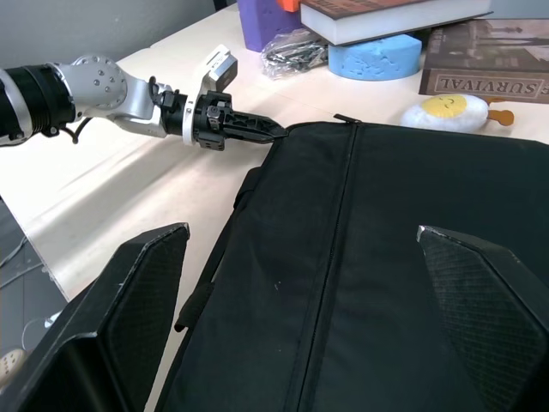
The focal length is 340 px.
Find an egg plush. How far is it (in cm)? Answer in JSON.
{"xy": [464, 113], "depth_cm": 35.4}
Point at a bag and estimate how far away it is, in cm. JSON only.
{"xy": [313, 312], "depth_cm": 21.6}
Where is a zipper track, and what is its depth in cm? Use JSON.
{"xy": [355, 128], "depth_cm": 36.0}
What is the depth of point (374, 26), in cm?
47.8
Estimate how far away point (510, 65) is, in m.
0.407
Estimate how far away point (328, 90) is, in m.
0.499
